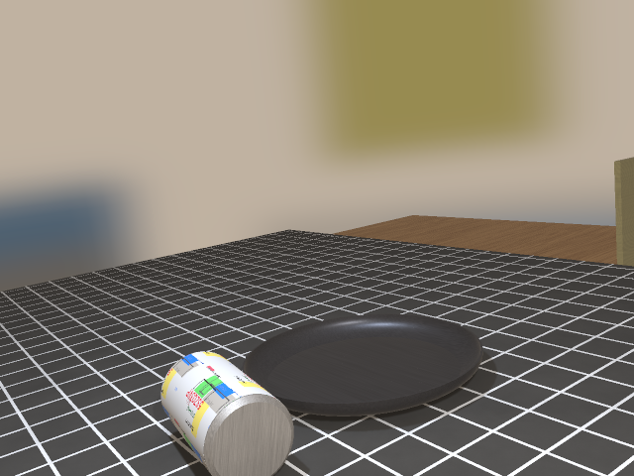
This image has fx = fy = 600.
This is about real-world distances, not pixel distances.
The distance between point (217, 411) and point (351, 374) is 20 cm.
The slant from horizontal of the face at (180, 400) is 59°.
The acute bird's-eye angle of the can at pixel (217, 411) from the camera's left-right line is 61°.
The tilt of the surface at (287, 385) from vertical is 90°.
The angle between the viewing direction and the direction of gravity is 80°.
